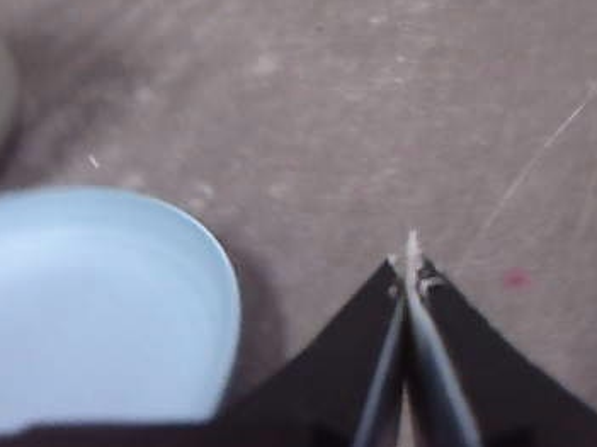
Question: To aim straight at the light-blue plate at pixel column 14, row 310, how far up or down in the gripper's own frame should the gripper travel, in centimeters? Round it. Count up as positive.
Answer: -11

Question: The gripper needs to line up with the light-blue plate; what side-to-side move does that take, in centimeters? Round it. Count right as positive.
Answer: -16

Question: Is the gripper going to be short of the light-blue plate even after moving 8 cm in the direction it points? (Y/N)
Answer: Y.

